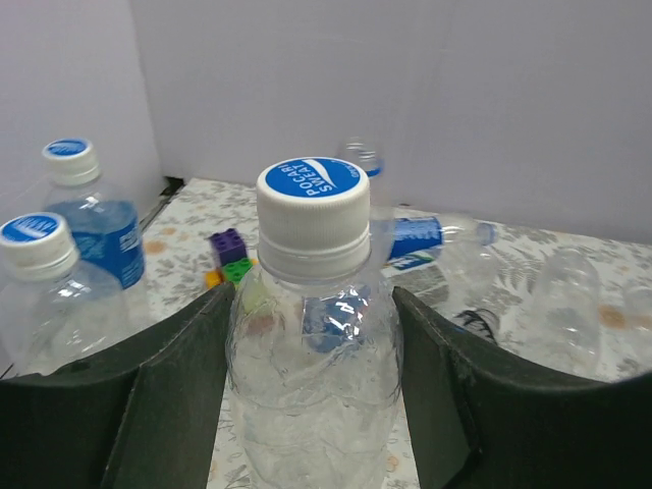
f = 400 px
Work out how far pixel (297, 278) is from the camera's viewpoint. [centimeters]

about 10.4 cm

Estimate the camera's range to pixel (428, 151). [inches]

about 23.2 in

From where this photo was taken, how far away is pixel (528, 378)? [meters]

about 0.069 m

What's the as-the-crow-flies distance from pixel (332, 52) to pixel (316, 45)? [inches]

about 0.9 in

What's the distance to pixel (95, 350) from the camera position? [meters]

about 0.228 m

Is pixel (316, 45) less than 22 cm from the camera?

no

